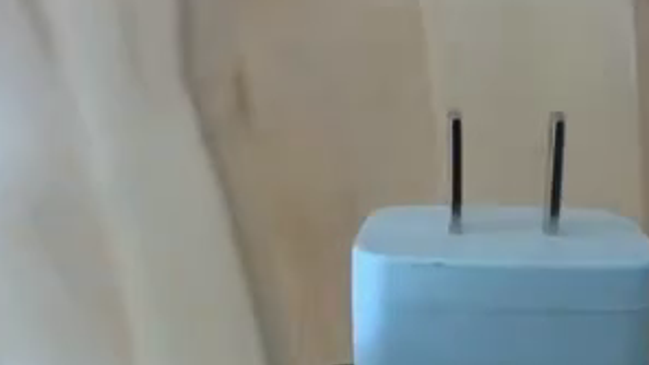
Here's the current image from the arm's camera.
What's the distance from my viewpoint to the white plug block at (499, 339), in mm?
Roughly 80 mm.
What's the distance from my viewpoint to pixel (387, 136), in mm?
Roughly 162 mm.
What's the distance from my viewpoint to pixel (193, 237), in mm?
Roughly 182 mm.
What's the distance from my viewpoint to pixel (479, 60), in mm?
Roughly 153 mm.
What's the distance from my viewpoint to pixel (105, 88), in mm?
Roughly 183 mm.
What's the distance from my viewpoint to pixel (25, 110), in mm?
Roughly 191 mm.
Compute the depth of pixel (606, 331) in camera coordinates. In mm, please.
Roughly 78 mm.
